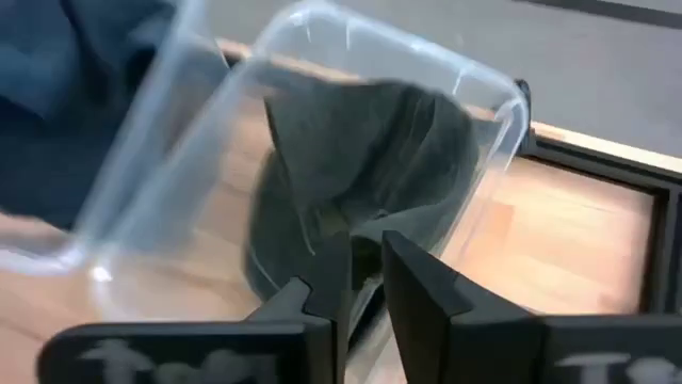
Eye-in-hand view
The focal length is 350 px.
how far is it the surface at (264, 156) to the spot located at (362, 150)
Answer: 177 millimetres
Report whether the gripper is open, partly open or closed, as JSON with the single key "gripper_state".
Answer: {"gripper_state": "partly open"}
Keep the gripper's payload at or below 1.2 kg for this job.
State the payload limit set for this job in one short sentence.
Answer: The payload limit is 1.2 kg.
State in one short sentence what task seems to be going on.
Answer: The gripper seems to be handling dark cloth at a clear plastic container.
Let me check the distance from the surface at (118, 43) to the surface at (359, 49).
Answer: 226 millimetres
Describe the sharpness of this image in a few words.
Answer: Blurry, especially on the left
